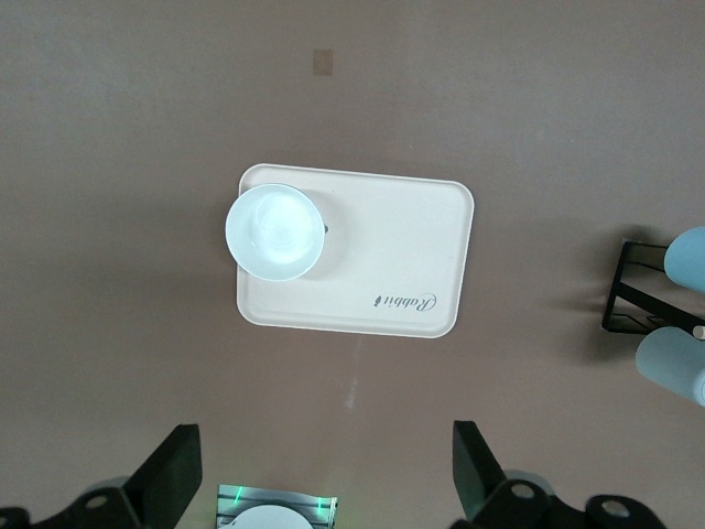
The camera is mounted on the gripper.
What's the left-right and up-down distance between where the gripper is pointing and the white tray at (386,276) (centimeters)? Number only. Count right and down as positive. (5.1, -1.6)
What horizontal-and-vertical displacement aligns the gripper with the white bowl-like cup at (275,228) (centimeters)? Number only. Use signs: + is right and down. (-9.4, -8.0)
If the end effector travels 80 cm straight along where it's pointed, does it stop short of the white tray at (386,276)? Return a boolean. False
remaining gripper advance to the white bowl-like cup at (275,228) (centimeters)? Number only. 39.8
